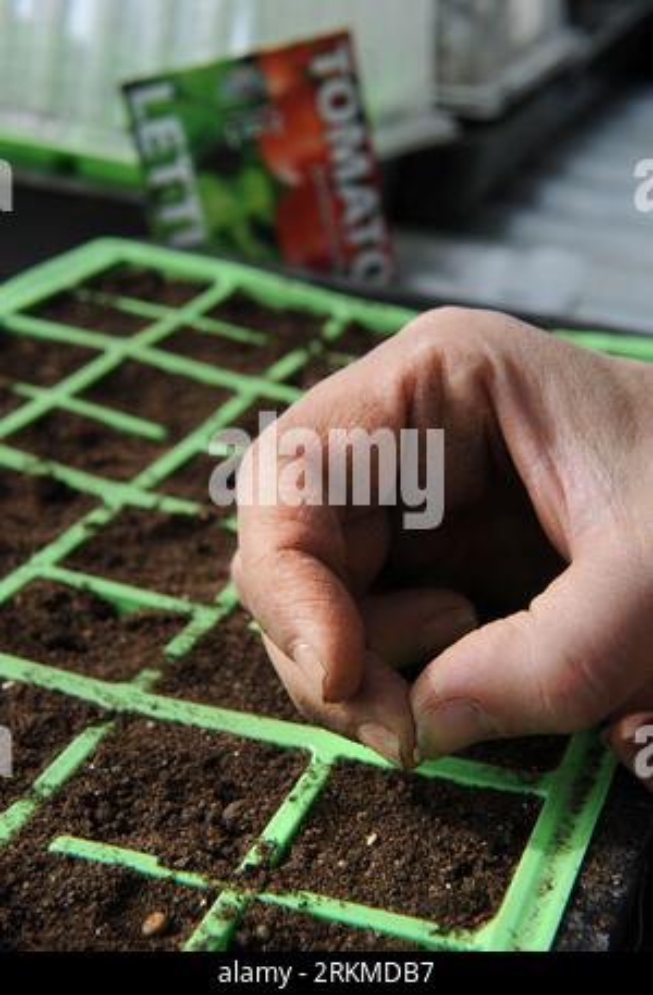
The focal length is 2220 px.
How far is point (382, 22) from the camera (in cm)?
77.1
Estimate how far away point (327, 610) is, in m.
0.399
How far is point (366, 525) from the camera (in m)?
0.446
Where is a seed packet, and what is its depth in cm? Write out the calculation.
Pixel: (266, 160)
Opposite edges: (125, 88), (388, 231)
Apparent size = √((388 − 125)² + (231 − 88)²) = 299 px
Actual size ≈ 9.5 cm
Distance = focal length × actual size ÷ apparent size = 2220 × 9.5 ÷ 299 = 70.5 cm
